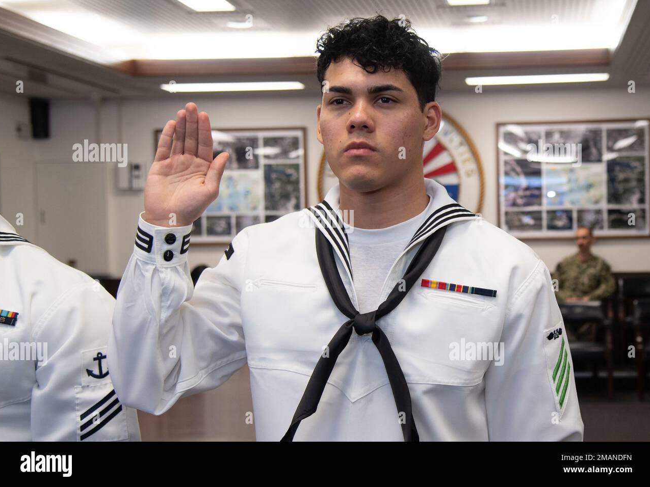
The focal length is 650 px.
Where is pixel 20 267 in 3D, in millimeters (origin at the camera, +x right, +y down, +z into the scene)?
(-644, 50, 1372)

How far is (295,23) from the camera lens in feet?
18.8

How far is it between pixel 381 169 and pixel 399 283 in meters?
0.24

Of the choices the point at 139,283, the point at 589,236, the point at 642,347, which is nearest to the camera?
the point at 139,283

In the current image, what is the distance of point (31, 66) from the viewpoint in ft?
18.8

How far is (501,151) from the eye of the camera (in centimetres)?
698

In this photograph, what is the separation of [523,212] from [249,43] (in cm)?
336

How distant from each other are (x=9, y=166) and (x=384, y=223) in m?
6.84

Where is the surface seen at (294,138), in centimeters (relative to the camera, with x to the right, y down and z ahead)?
(-34, -118, 729)

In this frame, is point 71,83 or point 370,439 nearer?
point 370,439

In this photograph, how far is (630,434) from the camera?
4168 mm

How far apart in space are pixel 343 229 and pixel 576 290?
17.8 ft

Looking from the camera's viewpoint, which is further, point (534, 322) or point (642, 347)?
point (642, 347)

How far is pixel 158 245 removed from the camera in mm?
1223

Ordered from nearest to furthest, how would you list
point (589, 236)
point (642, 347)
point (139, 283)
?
point (139, 283)
point (642, 347)
point (589, 236)

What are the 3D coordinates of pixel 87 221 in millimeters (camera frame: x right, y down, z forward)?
(-2779, -259, 7603)

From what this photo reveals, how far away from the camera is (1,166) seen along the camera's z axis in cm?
703

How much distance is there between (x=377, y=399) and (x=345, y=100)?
63cm

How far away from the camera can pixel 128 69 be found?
6.15 metres

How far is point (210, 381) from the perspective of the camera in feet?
4.57

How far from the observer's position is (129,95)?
7164mm

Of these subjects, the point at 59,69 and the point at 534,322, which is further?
the point at 59,69

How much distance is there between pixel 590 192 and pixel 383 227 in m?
6.11
